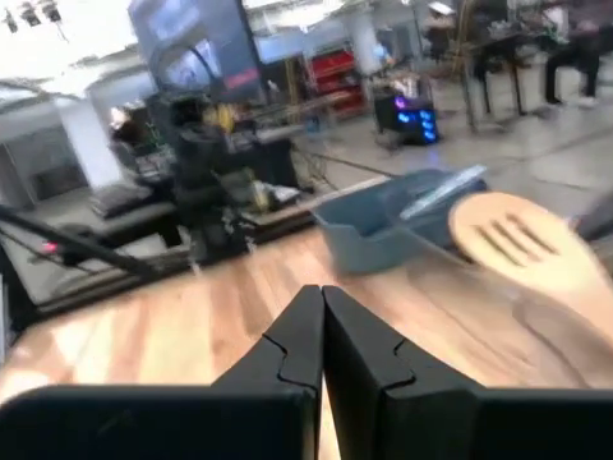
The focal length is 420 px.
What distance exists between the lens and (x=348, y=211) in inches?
25.39

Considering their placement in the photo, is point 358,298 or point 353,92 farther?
point 353,92

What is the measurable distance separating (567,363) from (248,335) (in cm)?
31.5

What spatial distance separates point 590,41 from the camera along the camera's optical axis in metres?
4.336

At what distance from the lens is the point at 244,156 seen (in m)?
0.624

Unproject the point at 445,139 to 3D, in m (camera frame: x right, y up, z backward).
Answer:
(1.665, 1.088, -5.120)

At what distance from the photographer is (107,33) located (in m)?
4.480

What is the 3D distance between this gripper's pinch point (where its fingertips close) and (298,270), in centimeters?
52.0

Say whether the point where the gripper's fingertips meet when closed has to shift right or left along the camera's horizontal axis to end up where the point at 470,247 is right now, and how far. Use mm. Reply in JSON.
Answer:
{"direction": "right", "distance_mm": 100}

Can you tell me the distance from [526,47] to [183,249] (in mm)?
5091

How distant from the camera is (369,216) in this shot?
2.138ft

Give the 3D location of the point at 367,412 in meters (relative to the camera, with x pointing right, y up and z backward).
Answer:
(0.009, -0.029, -0.065)

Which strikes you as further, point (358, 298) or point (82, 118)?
point (82, 118)

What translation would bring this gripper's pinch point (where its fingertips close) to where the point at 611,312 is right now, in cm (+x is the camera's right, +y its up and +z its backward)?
(15.4, -2.4, -11.4)

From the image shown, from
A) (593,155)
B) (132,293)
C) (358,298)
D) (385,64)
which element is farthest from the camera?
(385,64)

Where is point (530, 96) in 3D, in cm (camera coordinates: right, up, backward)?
(259.7, 155.2, -496.5)

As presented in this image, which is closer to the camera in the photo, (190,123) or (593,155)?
(190,123)

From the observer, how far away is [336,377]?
84 mm

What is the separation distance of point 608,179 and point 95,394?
3.406m

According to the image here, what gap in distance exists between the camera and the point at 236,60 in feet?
3.378

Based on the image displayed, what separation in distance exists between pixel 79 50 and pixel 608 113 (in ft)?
18.296

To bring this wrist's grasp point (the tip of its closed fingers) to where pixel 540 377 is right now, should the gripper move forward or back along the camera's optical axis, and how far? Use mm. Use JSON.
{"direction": "forward", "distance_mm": 213}

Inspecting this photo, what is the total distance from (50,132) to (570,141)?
17.482ft

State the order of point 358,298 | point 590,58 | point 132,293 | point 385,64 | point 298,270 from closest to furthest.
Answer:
point 358,298
point 298,270
point 132,293
point 590,58
point 385,64

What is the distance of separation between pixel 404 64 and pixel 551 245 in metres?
5.403

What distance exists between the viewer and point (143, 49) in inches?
51.18

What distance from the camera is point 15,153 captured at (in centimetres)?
454.4
